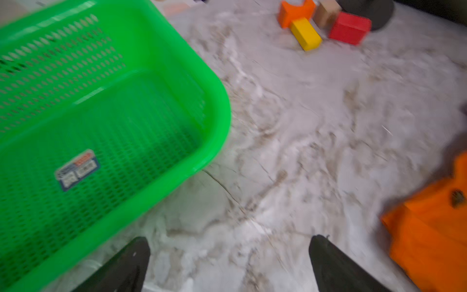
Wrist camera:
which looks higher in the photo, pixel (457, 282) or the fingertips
the fingertips
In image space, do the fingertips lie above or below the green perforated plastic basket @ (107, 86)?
below
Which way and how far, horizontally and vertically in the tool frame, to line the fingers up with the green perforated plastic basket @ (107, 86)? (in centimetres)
20.1 to the left and 5.5 up
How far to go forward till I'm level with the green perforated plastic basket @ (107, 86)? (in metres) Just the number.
0.220
